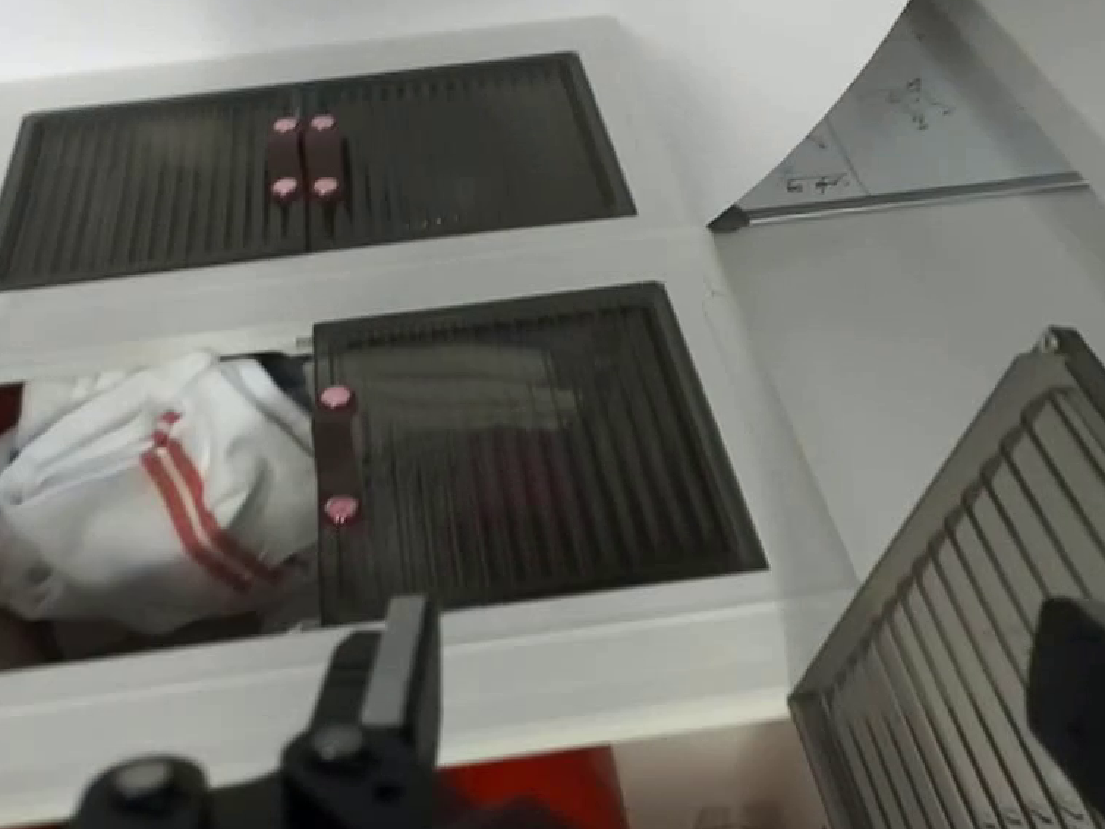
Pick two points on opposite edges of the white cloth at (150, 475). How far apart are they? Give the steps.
Physical size ~ 15.8 cm
Edge pixels: (150, 368), (150, 633)
Apparent size = 633 - 368 = 265 px
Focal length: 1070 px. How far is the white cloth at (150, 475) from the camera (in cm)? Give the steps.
Distance from the camera = focal length * physical size / apparent size = 1070 * 15.8 / 265 = 63.8 cm
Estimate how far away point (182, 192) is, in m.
0.706
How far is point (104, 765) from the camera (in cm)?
42.8
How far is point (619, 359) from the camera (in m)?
0.584
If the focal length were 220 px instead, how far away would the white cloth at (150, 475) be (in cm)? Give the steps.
Distance from the camera = focal length * physical size / apparent size = 220 * 15.8 / 265 = 13.1 cm
